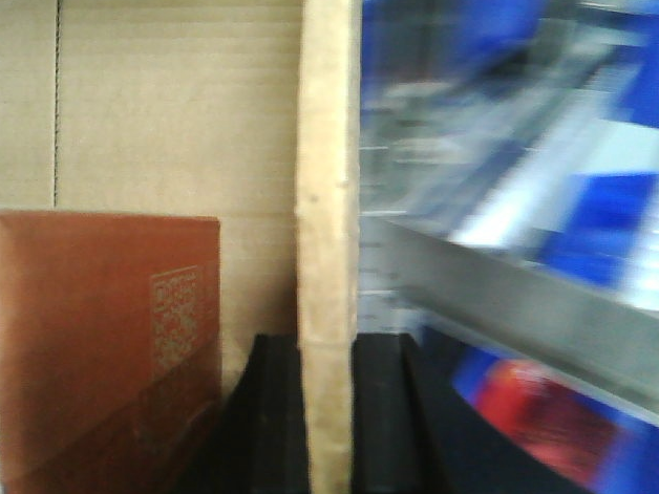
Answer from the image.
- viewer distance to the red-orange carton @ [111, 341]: 14 centimetres
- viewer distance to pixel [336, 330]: 8 centimetres
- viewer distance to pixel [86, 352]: 12 centimetres
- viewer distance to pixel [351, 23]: 8 centimetres
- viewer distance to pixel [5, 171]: 27 centimetres
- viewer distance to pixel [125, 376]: 15 centimetres
